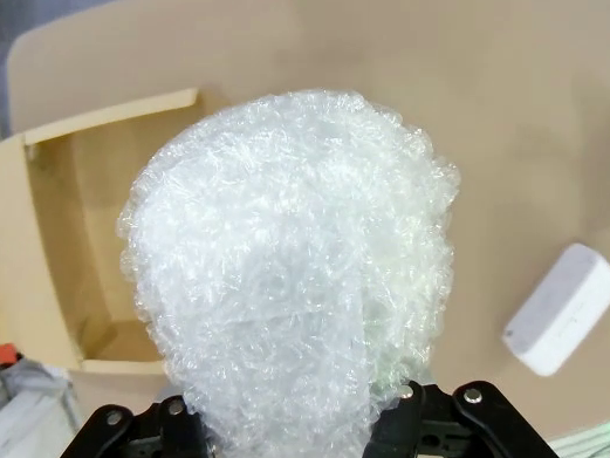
Input: The point at (9, 245) or the point at (4, 312): which one is nearer the camera?
[a] the point at (4, 312)
[b] the point at (9, 245)
Output: [b] the point at (9, 245)
Input: For this photo, is the point at (278, 320) or the point at (563, 376) closer to the camera?
[a] the point at (563, 376)
[b] the point at (278, 320)
Output: [b] the point at (278, 320)
Input: What's the camera's distance to the point at (185, 100)?
[a] 310 mm
[b] 568 mm
Output: [a] 310 mm
Input: distance from the point at (278, 320) to the point at (0, 57)?
[a] 7281 mm
[b] 3588 mm
[c] 1768 mm
Output: [c] 1768 mm
